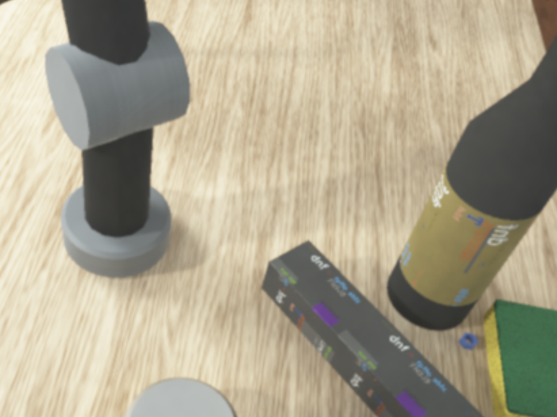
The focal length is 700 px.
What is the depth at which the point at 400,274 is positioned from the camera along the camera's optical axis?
62.1 cm

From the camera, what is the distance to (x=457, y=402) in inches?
21.20

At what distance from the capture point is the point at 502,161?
49.3 centimetres

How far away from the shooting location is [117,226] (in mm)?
580

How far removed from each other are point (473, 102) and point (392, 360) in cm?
42.4

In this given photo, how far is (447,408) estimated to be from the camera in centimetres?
53.4

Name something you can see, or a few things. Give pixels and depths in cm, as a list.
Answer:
- bottle (500, 175): 49.6 cm
- sponge (538, 371): 58.6 cm
- box (376, 359): 55.1 cm

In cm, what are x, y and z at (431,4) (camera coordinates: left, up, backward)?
(-20.9, 28.1, -100.4)

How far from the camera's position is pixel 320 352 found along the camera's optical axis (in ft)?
1.937

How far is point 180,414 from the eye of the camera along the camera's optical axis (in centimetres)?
49.4

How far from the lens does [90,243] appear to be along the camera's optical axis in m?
0.582

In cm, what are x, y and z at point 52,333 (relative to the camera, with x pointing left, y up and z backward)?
(18.7, -10.4, -55.6)
